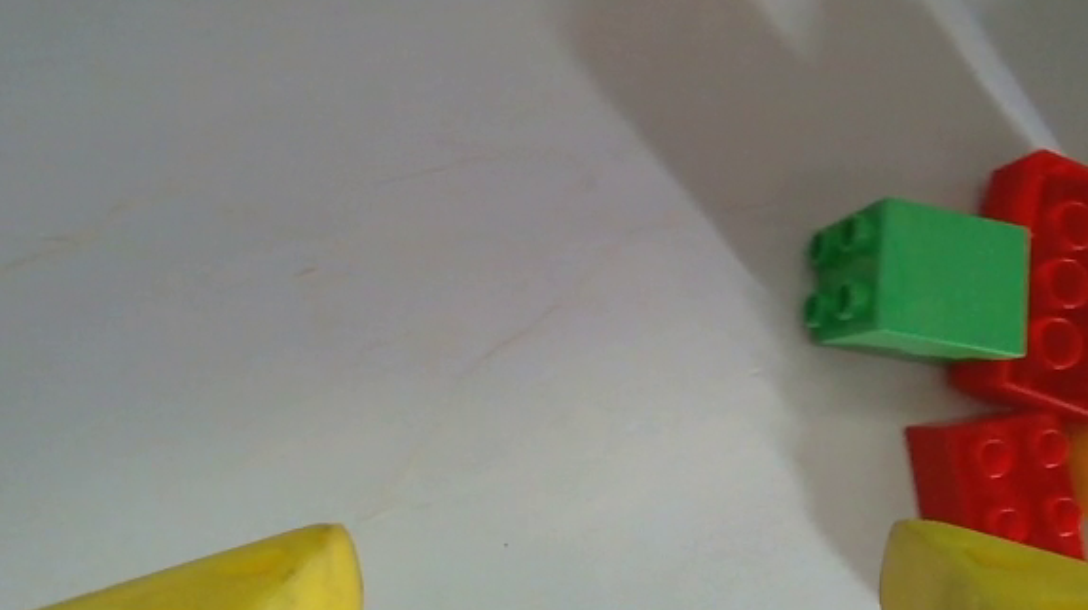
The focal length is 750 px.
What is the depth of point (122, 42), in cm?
17.3
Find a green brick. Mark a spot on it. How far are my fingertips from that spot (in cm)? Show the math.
Where the fingertips would meet: at (619, 562), depth ≈ 9.4 cm
Green brick: at (910, 277), depth ≈ 16.8 cm
Ahead = object depth − fingertip depth = 16.8 − 9.4 = 7.4 cm
Right of the fingertips ≈ 6.7 cm
Down from the fingertips ≈ -3.7 cm
Distance = √(ahead² + right² + down²) = √(7.4² + 6.7² + (-3.7)²) = 10.6 cm
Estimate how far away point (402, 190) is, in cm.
18.0
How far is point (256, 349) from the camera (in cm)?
16.7
